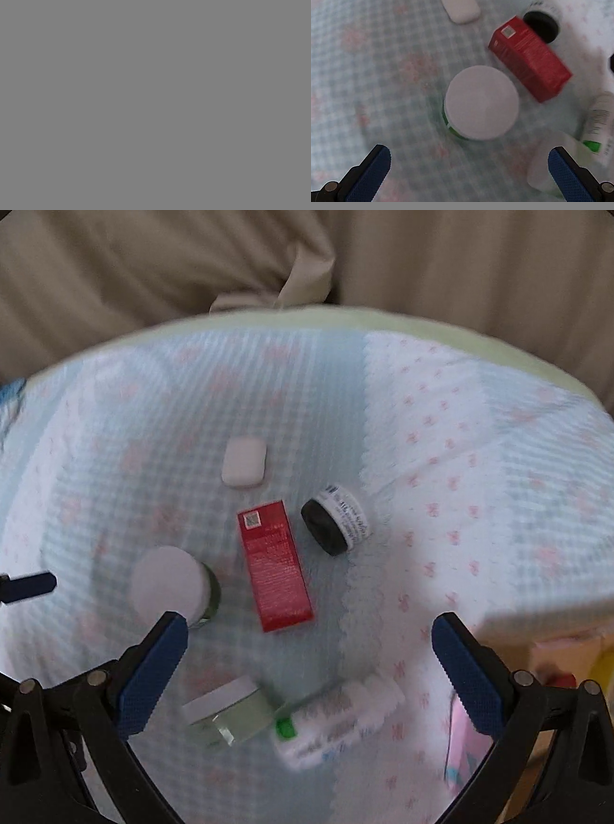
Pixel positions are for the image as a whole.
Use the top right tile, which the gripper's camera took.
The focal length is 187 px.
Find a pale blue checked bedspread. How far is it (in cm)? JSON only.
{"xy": [348, 59], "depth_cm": 21.9}
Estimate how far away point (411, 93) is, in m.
0.22
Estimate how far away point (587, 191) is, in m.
0.06
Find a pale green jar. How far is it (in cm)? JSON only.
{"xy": [541, 165], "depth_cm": 19.6}
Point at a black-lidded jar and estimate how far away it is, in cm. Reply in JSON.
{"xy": [541, 24], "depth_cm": 22.3}
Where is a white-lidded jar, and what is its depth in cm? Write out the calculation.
Pixel: (481, 107)
Edges: (443, 103), (519, 103)
Span in pixels = 519 - 443 = 76 px
True span ≈ 7.2 cm
Distance = focal length × true span / span in pixels = 187 × 7.2 / 76 = 17.7 cm
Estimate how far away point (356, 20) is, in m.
0.24
